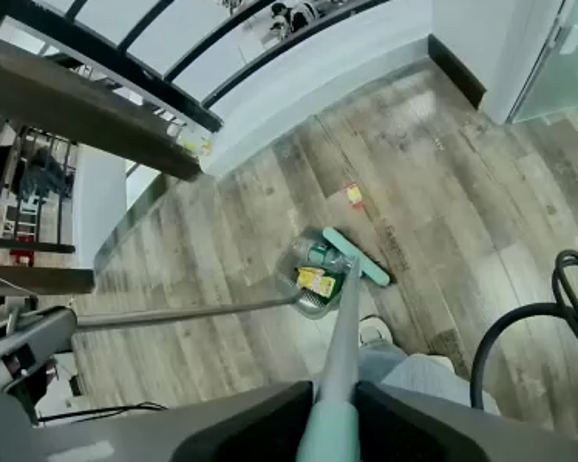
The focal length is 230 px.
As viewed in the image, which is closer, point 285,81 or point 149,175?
point 285,81

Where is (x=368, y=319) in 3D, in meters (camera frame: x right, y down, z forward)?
(0.232, 0.259, 0.630)

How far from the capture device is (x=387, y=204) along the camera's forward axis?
2.202ft

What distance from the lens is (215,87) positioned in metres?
0.820

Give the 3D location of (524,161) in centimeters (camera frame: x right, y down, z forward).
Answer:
(68.4, -24.9, 49.0)

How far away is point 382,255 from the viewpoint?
0.648m

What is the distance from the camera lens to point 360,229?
0.695 meters

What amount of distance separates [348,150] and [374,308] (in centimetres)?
52.1

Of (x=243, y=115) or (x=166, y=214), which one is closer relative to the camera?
(x=243, y=115)

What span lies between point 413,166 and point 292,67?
23.19 inches

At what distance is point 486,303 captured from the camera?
0.478 m

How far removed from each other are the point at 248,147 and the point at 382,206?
563 millimetres

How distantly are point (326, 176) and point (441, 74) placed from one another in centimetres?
56.0

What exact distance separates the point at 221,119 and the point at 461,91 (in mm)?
884

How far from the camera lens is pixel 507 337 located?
0.425 m

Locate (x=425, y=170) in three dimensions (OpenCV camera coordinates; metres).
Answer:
(0.403, -0.197, 0.634)

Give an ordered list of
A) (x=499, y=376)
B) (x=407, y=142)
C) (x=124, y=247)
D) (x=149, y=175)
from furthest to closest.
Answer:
(x=149, y=175) > (x=124, y=247) > (x=407, y=142) > (x=499, y=376)

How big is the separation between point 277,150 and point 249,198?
209mm

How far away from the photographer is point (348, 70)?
2.386ft

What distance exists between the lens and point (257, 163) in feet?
3.084

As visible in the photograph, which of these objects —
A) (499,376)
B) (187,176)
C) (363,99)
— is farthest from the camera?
(187,176)

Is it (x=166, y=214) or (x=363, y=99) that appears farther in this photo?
(x=166, y=214)

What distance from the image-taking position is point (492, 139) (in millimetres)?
550
